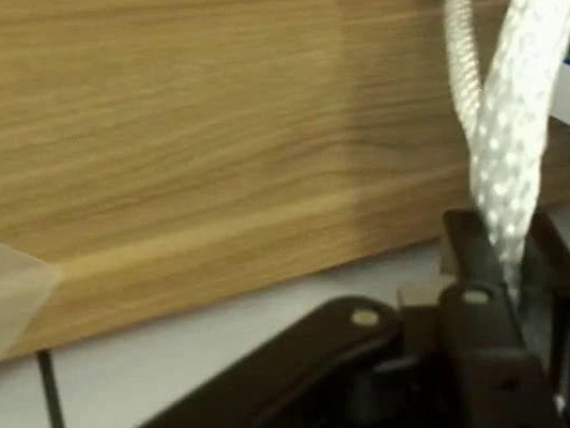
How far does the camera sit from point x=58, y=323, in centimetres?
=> 44.6 cm.
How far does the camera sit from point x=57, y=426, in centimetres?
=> 43.2 cm.
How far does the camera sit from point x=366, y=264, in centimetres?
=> 52.9 cm.
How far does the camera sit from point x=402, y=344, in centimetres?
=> 12.2 cm.
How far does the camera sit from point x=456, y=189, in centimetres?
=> 51.6 cm.
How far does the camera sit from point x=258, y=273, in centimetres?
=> 48.4 cm.
